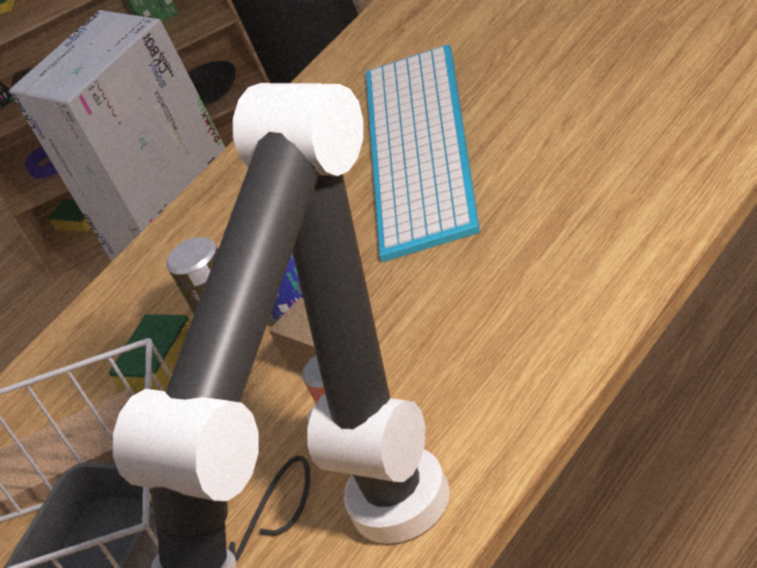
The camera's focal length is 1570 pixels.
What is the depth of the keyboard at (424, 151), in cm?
221.2
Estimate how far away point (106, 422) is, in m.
1.904
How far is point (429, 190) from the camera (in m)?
2.037
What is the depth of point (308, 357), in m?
1.838
